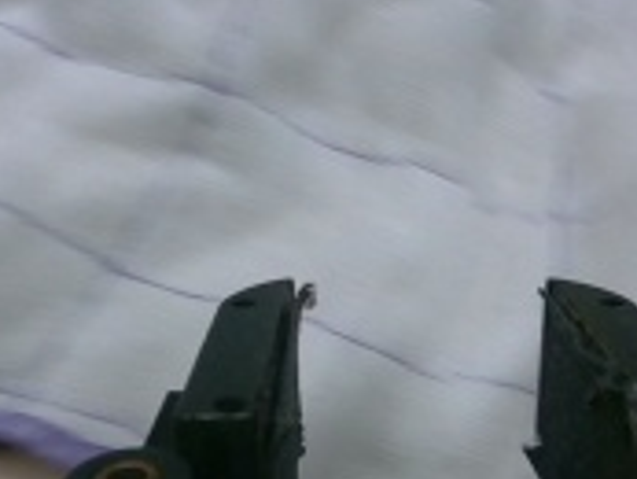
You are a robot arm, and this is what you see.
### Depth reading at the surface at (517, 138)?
20.2 cm

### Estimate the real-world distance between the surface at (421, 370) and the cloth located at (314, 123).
6.8 cm

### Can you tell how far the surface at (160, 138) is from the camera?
18.5 cm

